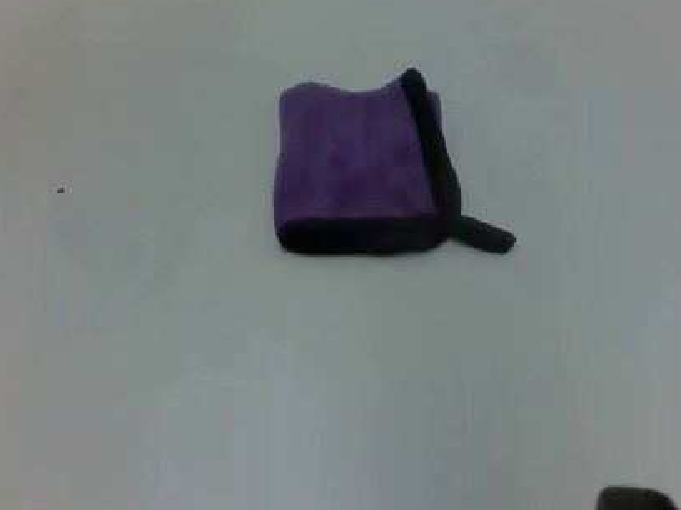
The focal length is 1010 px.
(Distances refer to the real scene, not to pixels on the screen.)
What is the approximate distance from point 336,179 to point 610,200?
0.162 metres

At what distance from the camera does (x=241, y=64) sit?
65.0cm

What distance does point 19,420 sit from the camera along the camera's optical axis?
508 mm

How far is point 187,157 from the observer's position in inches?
23.89

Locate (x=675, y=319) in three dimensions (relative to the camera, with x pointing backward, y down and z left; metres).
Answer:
(-0.556, 0.035, -0.182)

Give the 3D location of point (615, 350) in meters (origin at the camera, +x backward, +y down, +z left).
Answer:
(-0.544, 0.051, -0.146)

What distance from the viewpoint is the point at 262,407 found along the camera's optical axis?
0.517m

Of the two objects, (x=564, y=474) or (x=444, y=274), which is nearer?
(x=564, y=474)

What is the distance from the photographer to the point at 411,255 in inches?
22.56

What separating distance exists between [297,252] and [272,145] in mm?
80

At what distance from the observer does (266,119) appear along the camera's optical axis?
626 mm

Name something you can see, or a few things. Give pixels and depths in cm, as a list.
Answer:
- rag (351,169): 58.8 cm

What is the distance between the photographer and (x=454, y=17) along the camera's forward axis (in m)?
0.681

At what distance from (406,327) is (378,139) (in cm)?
12.1

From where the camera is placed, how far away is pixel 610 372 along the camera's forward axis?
536 millimetres

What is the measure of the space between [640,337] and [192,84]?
309mm

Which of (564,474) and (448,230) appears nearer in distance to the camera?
(564,474)

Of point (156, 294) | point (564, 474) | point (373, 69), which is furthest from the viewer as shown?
point (373, 69)
